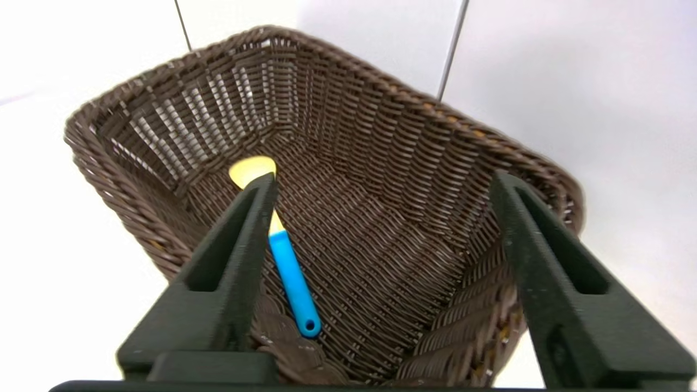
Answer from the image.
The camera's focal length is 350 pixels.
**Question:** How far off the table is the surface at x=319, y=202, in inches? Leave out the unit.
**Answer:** 0.7

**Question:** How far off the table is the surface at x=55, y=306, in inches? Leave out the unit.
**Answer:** 0.0

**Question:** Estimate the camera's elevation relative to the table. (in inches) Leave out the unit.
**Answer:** 9.9

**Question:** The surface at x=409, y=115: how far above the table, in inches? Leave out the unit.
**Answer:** 4.0

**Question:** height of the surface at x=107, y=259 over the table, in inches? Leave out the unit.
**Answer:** 0.0

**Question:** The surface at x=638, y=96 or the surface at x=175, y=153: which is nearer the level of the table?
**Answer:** surface at x=175, y=153

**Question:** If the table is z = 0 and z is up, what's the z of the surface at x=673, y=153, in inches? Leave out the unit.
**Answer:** 5.8

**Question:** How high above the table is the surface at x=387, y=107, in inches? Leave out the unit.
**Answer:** 3.9

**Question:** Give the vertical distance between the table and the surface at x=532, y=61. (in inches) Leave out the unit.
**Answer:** 6.3

